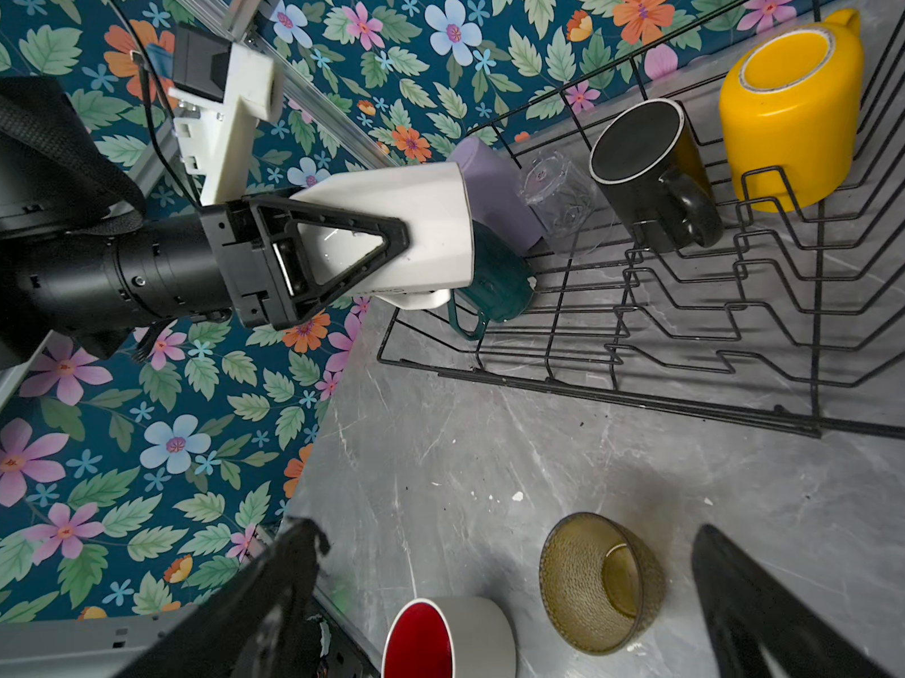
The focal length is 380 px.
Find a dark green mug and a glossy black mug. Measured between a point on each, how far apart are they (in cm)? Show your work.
Dark green mug: at (498, 292), depth ≈ 43.0 cm
Glossy black mug: at (649, 173), depth ≈ 29.1 cm
Gap in the image plane ≈ 13.6 cm
Depth gap = 43.0 - 29.1 = 13.9 cm
Distance = sqrt(gap in the image plane^2 + depth gap^2) = sqrt(13.6^2 + 13.9^2) = 19.4 cm
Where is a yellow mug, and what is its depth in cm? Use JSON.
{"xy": [792, 88], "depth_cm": 24.0}
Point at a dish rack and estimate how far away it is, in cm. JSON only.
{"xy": [810, 328], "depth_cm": 28.8}
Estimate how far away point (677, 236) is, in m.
0.338
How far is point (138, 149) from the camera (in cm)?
59.7
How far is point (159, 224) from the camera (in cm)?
21.9
